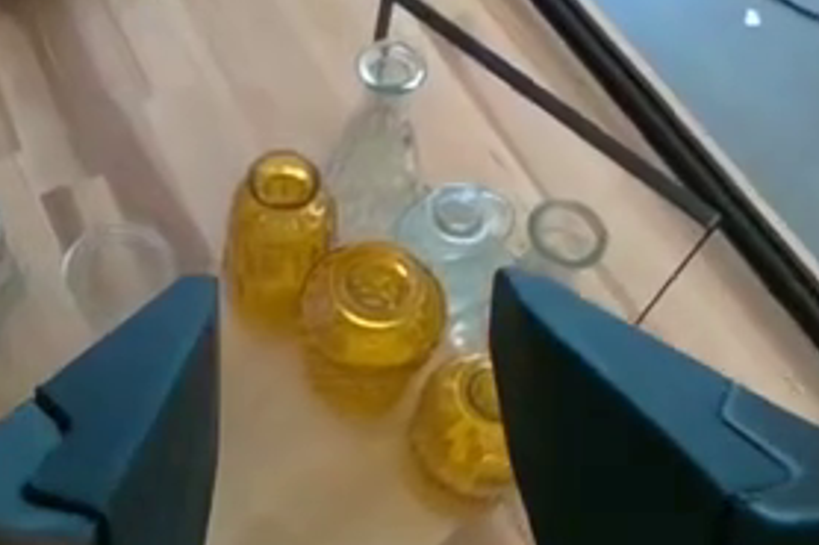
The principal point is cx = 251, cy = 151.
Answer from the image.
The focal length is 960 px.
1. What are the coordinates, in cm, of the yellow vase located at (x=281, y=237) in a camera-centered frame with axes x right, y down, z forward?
(0.6, 4.5, 47.8)
